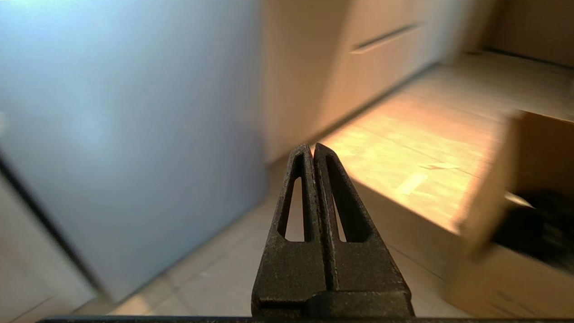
The z-distance from the camera to point (425, 66) is 6.4 feet.
The z-distance from the camera to point (271, 178) is 4.0 feet.
The z-distance from the camera to point (243, 122) is 2.9 feet.
The z-distance from the camera to point (386, 66) is 5.1 feet.
The z-distance from the camera to point (301, 63) is 3.5 feet.
